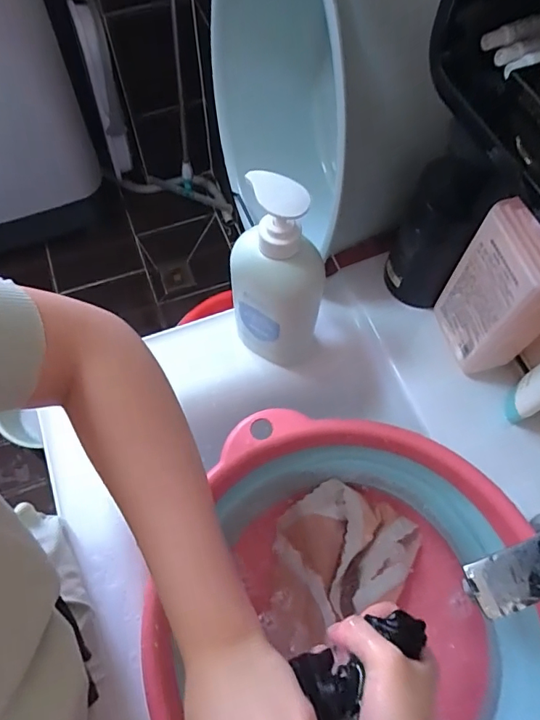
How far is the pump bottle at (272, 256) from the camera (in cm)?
45.1
